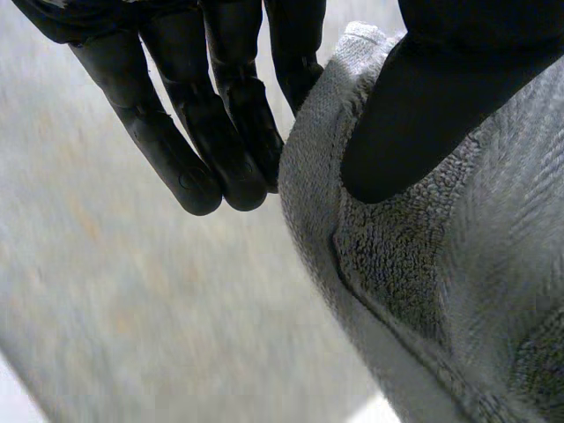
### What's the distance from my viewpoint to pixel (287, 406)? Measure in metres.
0.686 m.

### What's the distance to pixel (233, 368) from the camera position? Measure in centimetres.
67.2 cm.

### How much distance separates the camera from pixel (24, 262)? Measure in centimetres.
60.5 cm.

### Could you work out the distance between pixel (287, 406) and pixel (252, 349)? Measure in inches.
5.4 in.

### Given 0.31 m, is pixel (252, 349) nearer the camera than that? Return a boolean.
False

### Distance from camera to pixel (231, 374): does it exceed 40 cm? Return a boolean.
True

